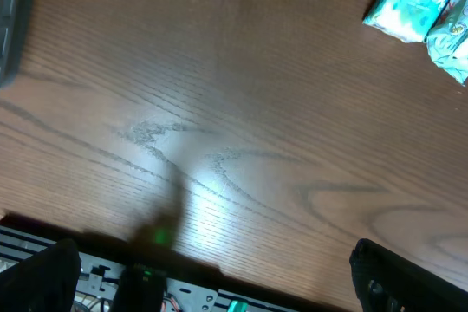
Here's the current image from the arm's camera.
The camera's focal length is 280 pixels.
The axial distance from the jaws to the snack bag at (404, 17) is 20 cm.
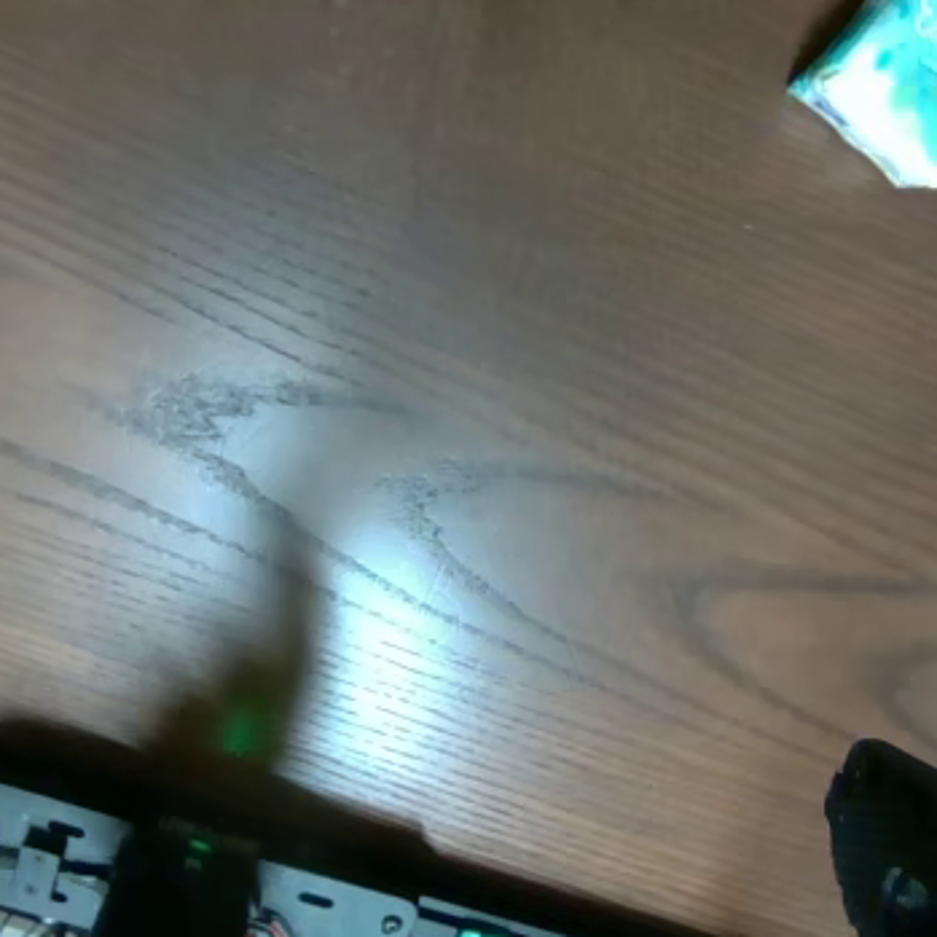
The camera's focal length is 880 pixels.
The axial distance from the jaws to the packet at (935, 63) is 20 cm.
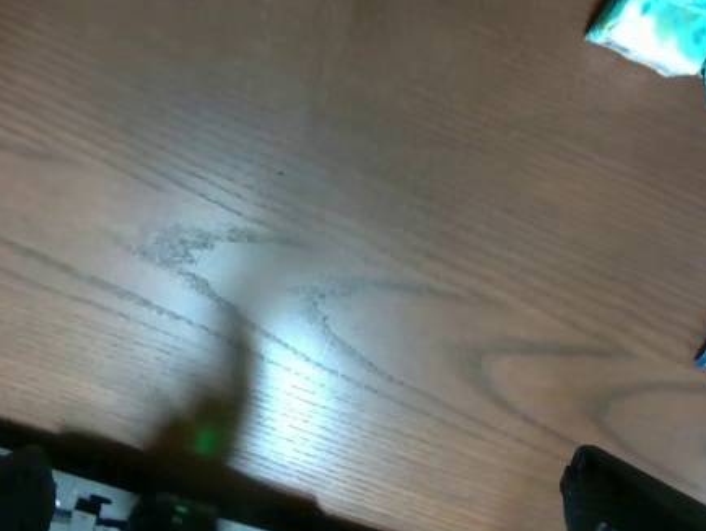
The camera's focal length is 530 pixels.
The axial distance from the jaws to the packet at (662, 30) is 20 cm.
